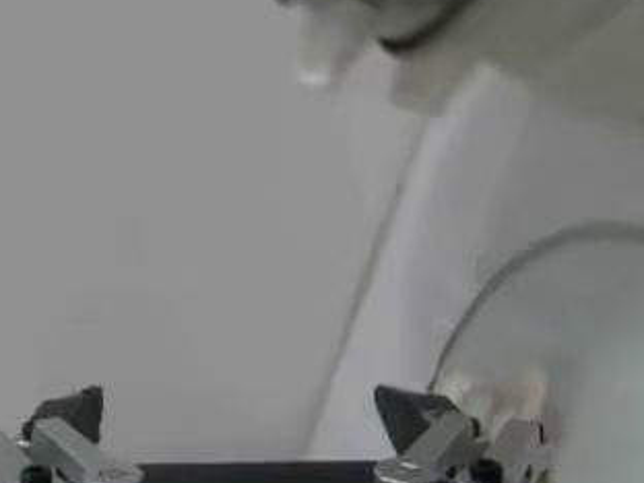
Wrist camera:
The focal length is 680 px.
> For this image, determine the depth of point (71, 182).
0.659 m
> What's the 3D distance point (609, 219) to point (597, 211)?
0.015 m
> Please report the distance between the lens and point (48, 50).
0.626 m
> What depth does the camera see point (314, 374) at?
0.763 m
